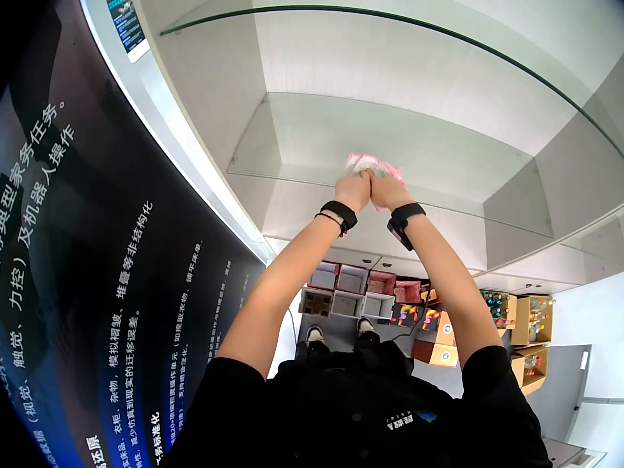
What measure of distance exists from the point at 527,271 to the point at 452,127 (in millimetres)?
778

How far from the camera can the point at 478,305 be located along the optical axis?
0.776 ft

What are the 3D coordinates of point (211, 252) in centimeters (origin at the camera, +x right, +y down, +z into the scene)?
(-26.9, 4.7, 60.0)

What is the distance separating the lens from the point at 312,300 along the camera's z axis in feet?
4.481

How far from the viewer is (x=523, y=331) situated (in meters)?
1.083

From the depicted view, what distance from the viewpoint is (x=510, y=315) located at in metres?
1.176

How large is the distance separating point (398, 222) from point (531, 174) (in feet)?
2.448

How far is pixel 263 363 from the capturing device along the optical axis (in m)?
0.238

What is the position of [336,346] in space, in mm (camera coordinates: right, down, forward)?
(133, 662, 1299)

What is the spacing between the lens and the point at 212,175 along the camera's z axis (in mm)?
510

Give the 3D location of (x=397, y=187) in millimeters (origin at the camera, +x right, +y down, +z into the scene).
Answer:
(153, -84, 408)

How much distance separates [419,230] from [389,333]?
3.536 feet

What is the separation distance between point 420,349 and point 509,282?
27.58 inches

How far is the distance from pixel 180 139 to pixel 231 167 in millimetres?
219

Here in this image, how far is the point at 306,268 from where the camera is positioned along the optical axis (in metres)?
0.330

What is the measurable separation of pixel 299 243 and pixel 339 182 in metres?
0.174

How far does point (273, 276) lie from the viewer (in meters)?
0.300

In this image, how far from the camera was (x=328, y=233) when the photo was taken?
1.187 ft
